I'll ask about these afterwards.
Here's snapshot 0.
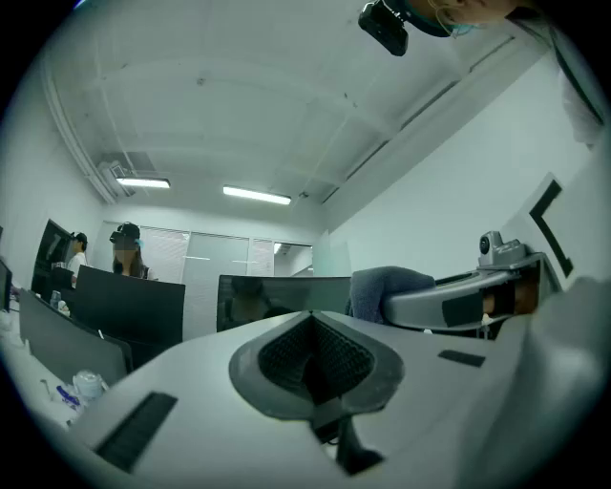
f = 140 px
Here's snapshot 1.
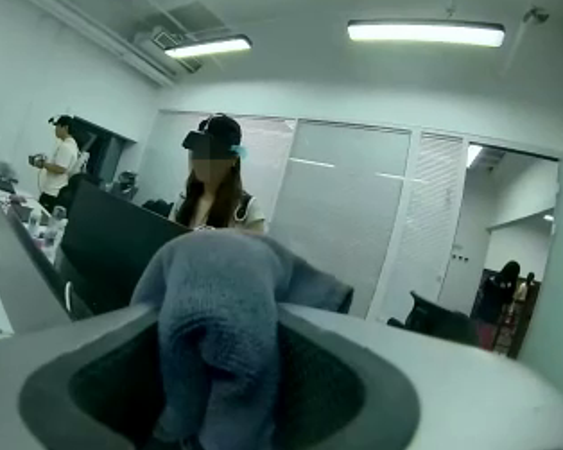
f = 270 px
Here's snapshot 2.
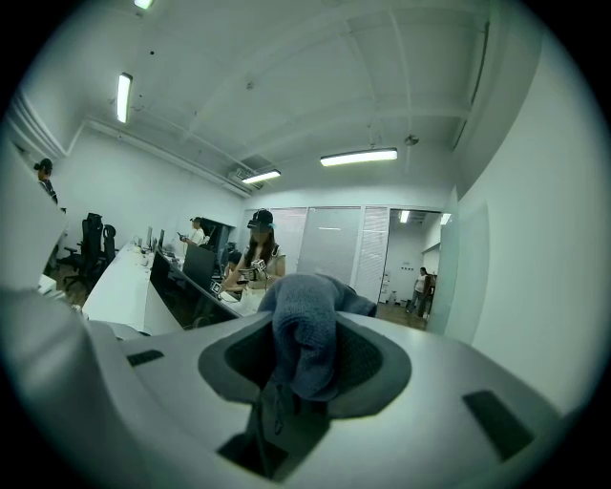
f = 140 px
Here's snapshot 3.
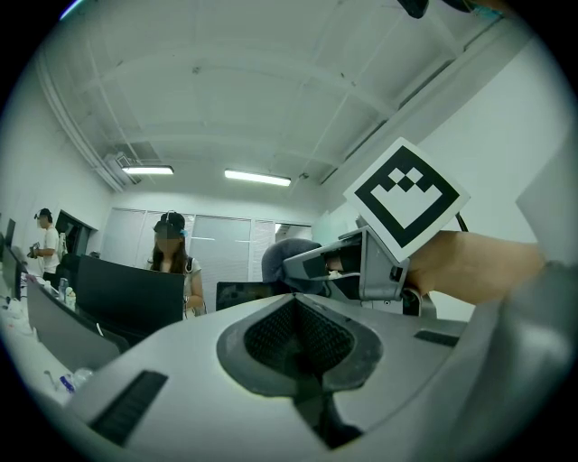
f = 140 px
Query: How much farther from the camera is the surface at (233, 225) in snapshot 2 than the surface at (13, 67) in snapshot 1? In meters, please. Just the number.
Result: 2.52
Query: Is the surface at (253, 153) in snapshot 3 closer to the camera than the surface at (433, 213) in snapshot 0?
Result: Nope
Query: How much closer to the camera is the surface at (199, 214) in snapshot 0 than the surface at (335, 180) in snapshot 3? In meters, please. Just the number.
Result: 0.66
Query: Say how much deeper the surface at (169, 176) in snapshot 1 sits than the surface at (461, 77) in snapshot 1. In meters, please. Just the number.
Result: 1.19
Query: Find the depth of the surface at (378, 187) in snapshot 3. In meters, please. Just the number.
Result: 0.09
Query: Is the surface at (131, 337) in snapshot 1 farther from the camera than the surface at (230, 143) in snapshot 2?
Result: Nope
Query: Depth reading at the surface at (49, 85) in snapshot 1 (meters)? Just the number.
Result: 2.21
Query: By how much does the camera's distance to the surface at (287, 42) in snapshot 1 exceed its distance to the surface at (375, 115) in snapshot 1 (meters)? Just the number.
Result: 0.38
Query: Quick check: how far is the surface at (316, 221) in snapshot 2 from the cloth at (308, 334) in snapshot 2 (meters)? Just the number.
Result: 2.92
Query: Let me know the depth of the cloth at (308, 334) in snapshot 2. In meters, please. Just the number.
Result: 0.08
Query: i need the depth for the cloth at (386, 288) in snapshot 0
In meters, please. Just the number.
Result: 0.11
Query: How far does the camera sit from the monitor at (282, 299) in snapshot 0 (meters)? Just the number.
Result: 0.26
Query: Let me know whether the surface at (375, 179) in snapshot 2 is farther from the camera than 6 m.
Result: Nope
